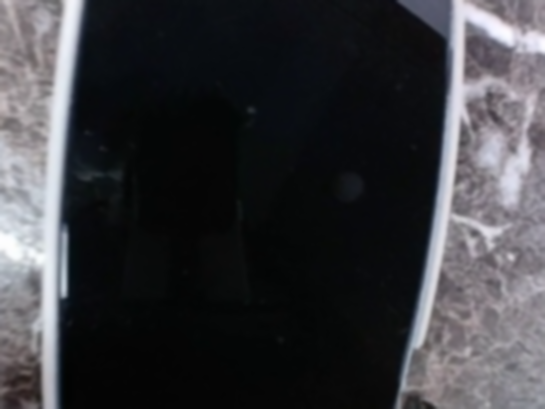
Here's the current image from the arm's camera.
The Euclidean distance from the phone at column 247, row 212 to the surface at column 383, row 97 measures 4 cm.
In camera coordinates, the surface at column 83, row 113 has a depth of 8 cm.
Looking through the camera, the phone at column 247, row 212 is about 9 cm away.
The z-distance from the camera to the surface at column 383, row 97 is 9 cm.
